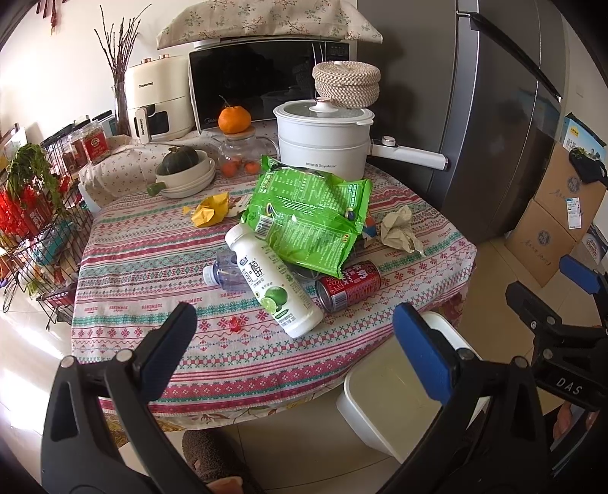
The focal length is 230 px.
### Tell me how far it is between the squash located at [179, 159] and the fridge located at [475, 114]. Answer in meters. Just the number.
0.724

### From where the camera stands, is the green snack bag located at [307, 216] or the squash located at [179, 159] closer?
green snack bag

### Camera distance of the red can located at [347, 285]? Answer in meters. Just the number.
0.295

### How far does the camera sit from the spot at [380, 48]? Answer in meters. Just the number.
0.569

### Verify: the patterned tablecloth located at [152, 247] has smaller depth from the camera than the white lime-drink bottle located at [273, 281].
No.

### How far is the white pot located at [323, 143] from the spot at [284, 287]? Answer in meters. Just the number.
0.308

